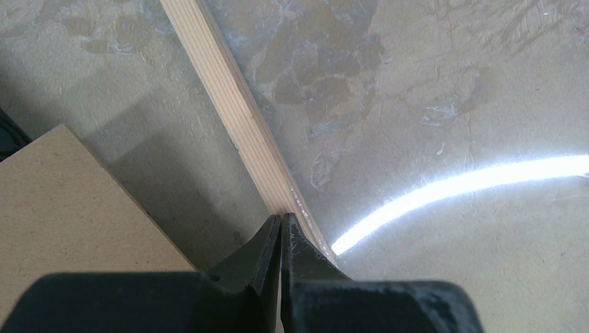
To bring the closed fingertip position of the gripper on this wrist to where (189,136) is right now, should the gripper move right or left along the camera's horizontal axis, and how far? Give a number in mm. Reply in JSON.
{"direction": "left", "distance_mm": 51}

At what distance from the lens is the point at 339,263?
179 millimetres

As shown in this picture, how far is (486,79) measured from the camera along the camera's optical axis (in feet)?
0.58

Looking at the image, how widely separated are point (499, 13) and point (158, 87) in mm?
199

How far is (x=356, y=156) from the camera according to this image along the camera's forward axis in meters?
0.17

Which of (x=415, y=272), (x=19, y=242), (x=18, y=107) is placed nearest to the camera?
(x=19, y=242)

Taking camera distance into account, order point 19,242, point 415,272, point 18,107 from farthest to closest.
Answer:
point 415,272 > point 18,107 > point 19,242

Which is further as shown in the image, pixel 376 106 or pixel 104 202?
pixel 376 106

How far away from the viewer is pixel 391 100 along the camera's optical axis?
0.564 feet

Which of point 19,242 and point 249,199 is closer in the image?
point 19,242

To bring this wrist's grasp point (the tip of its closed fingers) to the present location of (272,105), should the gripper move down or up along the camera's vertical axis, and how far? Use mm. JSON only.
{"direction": "up", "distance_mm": 60}

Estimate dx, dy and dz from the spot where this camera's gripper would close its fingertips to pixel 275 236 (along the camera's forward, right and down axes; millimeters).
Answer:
(-36, -1, 0)

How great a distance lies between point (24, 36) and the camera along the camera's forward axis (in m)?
0.14

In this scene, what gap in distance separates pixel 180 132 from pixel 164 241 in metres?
0.06

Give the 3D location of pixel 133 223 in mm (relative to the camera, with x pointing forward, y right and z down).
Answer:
(116, -65, 21)

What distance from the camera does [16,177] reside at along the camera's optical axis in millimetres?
105

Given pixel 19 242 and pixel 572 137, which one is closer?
pixel 19 242

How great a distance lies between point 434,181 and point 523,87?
0.08 meters

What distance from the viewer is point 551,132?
0.615 ft

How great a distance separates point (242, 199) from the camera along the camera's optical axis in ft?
0.55

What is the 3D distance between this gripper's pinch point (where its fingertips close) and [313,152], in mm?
43

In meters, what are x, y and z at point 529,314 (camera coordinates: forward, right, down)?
(0.200, 0.157, 0.099)

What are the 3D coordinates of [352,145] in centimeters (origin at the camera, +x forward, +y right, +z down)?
(17.2, 3.1, -1.4)

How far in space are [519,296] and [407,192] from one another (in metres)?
0.11

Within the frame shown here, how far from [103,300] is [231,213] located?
0.14 metres

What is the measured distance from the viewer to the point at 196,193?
0.536ft

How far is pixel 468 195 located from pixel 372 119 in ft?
0.26
